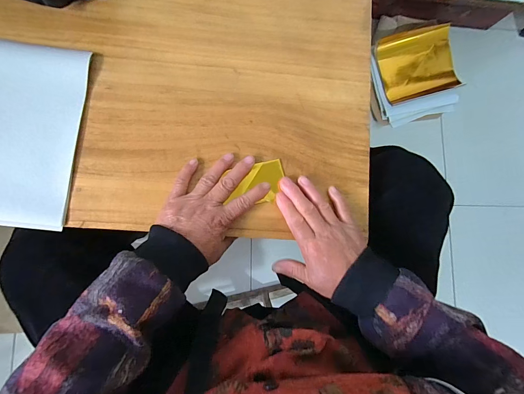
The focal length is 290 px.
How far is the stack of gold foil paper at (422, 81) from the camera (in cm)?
92.8
